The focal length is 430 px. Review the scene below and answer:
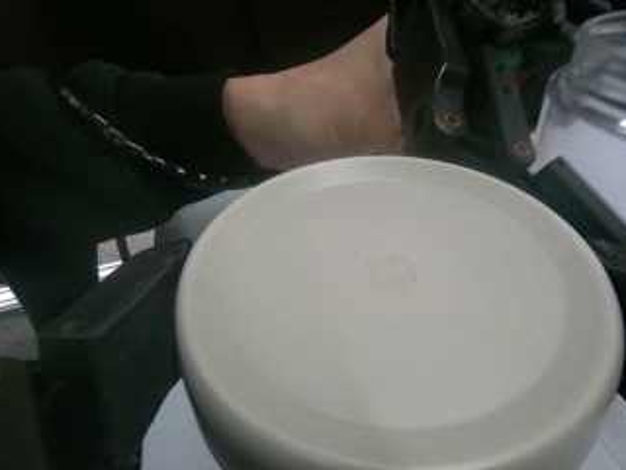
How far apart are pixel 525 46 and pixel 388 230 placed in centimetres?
10.8

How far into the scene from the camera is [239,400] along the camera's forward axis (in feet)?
0.198

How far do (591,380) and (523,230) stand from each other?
0.107 ft

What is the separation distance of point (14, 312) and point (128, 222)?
1.257m

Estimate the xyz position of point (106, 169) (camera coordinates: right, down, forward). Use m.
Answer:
(-0.117, -0.037, 0.251)

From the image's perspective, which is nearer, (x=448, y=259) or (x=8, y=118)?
(x=448, y=259)

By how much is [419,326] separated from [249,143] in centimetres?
18.1

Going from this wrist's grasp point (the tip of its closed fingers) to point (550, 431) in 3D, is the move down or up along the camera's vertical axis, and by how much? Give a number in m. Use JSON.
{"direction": "down", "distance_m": 0.020}

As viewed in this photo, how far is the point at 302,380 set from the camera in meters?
0.063

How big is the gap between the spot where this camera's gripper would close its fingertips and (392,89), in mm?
90

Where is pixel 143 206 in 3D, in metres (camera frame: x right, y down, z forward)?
(-0.100, -0.017, 0.262)

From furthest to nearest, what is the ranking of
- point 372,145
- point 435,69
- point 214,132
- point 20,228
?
point 20,228, point 214,132, point 372,145, point 435,69

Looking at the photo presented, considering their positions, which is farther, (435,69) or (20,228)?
(20,228)

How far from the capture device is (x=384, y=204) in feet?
0.297

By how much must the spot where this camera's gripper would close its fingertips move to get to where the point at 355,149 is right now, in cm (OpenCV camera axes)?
(0.2, -4.5, 8.1)

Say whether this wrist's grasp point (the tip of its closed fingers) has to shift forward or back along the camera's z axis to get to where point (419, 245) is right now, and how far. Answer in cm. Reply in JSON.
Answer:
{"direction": "back", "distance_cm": 2.9}

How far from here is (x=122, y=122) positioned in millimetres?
245

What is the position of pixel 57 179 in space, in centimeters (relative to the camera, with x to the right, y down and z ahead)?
(-14.7, -3.2, 25.7)

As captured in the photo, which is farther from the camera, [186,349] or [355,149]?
[355,149]

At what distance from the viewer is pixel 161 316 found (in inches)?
3.08

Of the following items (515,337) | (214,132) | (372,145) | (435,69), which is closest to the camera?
(515,337)

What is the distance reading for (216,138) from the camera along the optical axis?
9.25 inches

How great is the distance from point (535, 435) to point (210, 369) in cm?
4.6

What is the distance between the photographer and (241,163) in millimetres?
242

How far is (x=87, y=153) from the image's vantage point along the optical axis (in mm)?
248

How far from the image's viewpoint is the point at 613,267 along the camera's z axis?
0.073m

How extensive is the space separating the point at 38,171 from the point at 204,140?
0.335ft
